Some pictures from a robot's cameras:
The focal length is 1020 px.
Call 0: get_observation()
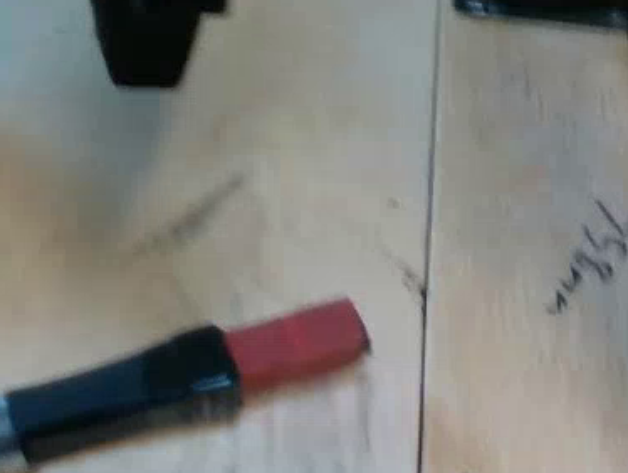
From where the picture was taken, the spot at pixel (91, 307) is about 38.1 centimetres away.
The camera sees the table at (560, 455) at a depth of 34.9 centimetres.
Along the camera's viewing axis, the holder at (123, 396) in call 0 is 33.4 centimetres out.
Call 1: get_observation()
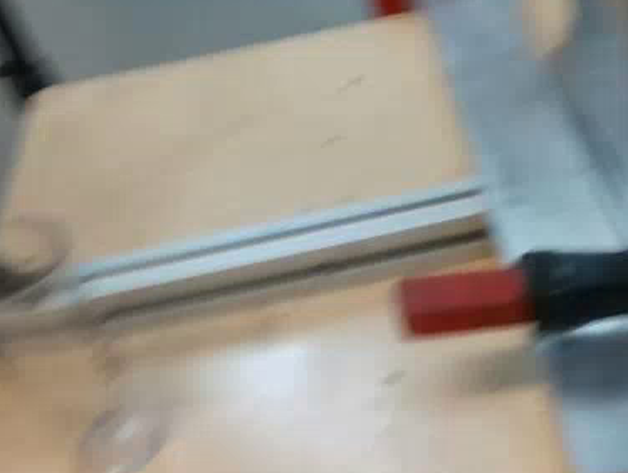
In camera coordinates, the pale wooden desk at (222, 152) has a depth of 63.6 centimetres.
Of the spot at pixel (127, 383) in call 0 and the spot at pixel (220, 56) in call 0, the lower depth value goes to the spot at pixel (127, 383) in call 0.
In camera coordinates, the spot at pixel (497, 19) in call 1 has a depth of 58.8 centimetres.
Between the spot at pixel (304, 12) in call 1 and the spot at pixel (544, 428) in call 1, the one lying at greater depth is the spot at pixel (304, 12) in call 1.
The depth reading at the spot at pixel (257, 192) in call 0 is 42.1 centimetres.
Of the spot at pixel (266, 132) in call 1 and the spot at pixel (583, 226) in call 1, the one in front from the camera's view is the spot at pixel (583, 226) in call 1.
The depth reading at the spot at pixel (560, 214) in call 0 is 42.1 centimetres.
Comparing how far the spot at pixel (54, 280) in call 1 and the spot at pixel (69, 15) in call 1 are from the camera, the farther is the spot at pixel (69, 15) in call 1.
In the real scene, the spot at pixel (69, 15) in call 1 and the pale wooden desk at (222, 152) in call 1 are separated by 69.2 centimetres, point to point.
